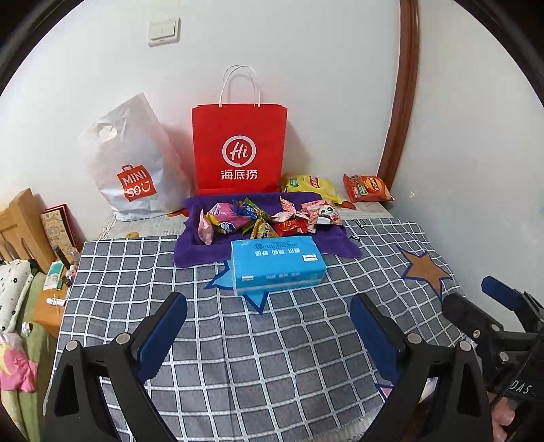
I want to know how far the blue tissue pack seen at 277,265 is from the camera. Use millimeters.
338
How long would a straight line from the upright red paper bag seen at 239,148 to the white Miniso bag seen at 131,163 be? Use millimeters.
269
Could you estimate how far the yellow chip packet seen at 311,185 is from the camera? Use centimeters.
62.5
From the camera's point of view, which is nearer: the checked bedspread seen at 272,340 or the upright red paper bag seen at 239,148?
checked bedspread
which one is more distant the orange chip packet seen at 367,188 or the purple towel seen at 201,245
orange chip packet
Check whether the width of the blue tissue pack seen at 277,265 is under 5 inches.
Yes
